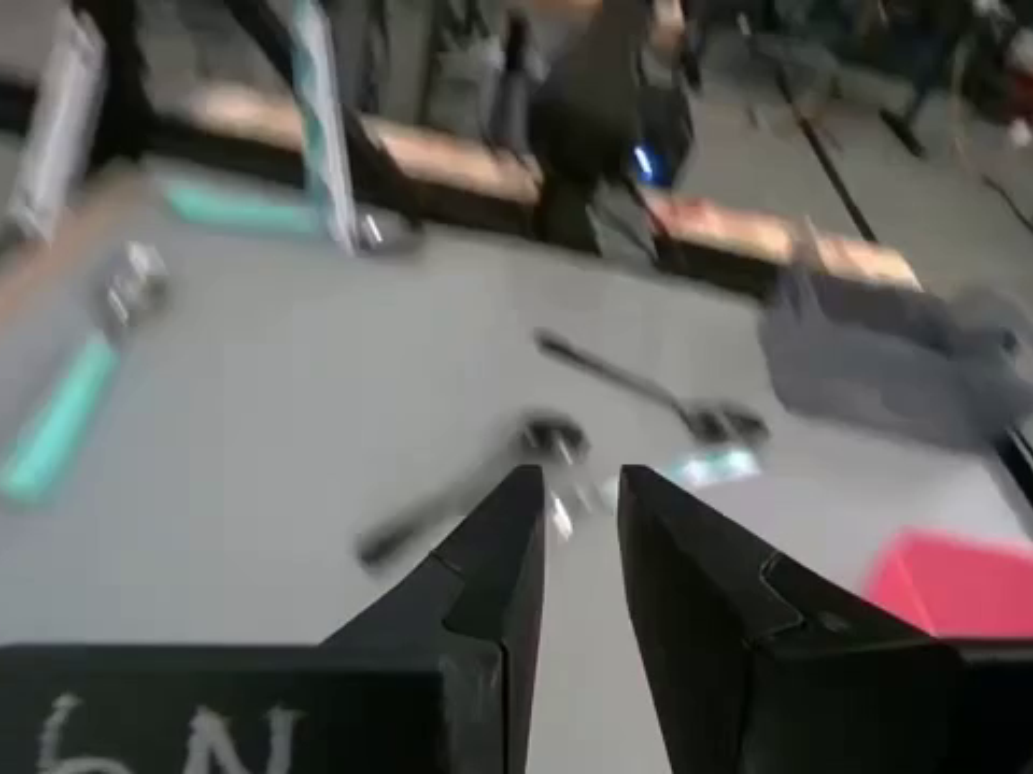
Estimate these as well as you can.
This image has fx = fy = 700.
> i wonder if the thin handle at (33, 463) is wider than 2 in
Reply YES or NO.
NO
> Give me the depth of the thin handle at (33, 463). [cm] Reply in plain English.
From where the picture was taken, the thin handle at (33, 463) is about 33.4 cm away.
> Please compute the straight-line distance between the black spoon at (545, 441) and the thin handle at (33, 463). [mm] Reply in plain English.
Between the black spoon at (545, 441) and the thin handle at (33, 463), the distance is 267 mm.
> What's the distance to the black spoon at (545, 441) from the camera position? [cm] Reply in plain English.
Seen from the camera, the black spoon at (545, 441) lies at a depth of 43.1 cm.
